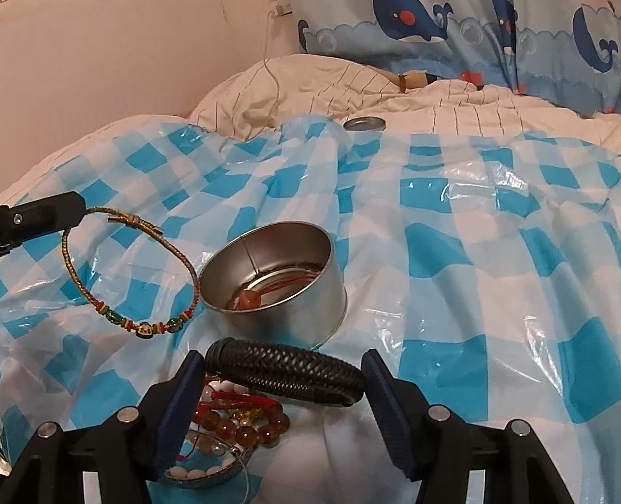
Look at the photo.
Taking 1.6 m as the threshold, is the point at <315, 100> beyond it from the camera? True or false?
false
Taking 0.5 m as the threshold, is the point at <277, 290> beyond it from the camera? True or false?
false
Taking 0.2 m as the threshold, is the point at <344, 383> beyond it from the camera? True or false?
false
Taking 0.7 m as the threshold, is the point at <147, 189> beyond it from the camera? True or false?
false
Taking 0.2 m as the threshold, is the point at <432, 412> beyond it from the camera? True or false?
false
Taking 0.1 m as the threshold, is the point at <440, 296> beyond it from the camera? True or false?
true
